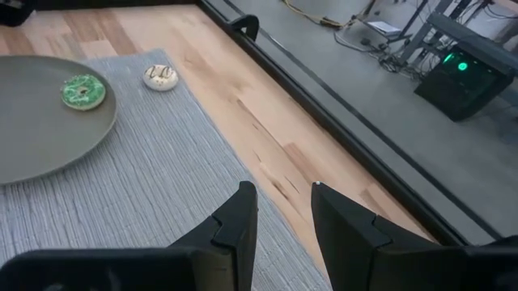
the grey round plate at (51, 132) axial distance ahead of gripper = 19 centimetres.
the small green donut at (83, 90) axial distance ahead of gripper = 24 centimetres.
lateral and vertical gripper move to the small green donut at (83, 90) = Left: 23 centimetres, up: 1 centimetre.
lateral correction for the grey round plate at (51, 132) = Left.
